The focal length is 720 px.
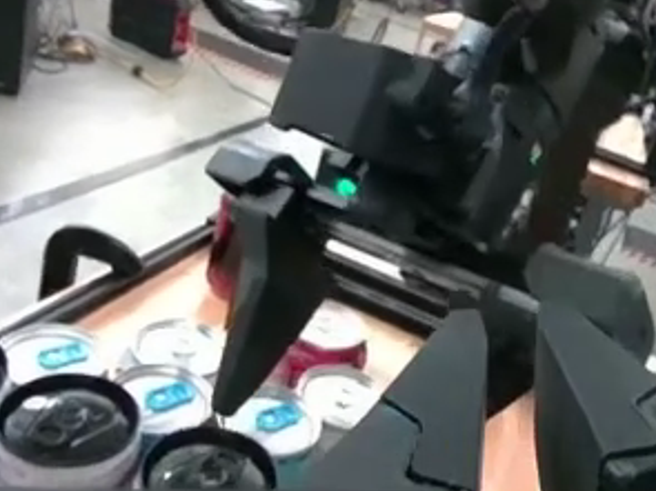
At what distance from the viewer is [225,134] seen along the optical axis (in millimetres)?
3742

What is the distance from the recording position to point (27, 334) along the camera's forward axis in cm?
38.6

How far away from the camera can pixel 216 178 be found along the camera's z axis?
11.80 inches

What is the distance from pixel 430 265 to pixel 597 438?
18.6 centimetres

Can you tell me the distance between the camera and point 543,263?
217mm

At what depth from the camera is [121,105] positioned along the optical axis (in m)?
3.719

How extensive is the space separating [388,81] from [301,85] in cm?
3.3

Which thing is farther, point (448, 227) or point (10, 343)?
point (10, 343)

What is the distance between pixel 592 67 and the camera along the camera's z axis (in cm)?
27.2

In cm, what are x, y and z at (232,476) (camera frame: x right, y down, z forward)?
(-3.8, 9.4, 30.3)

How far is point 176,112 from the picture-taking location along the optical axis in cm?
381.6

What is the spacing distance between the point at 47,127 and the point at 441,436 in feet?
11.336

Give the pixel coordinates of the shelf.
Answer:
(514, 403)

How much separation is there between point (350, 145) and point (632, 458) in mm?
160

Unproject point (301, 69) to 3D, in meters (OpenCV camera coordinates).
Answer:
(-0.008, -0.056, 0.230)

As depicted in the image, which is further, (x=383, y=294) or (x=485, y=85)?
(x=383, y=294)

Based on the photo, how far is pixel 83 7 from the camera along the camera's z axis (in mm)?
4931
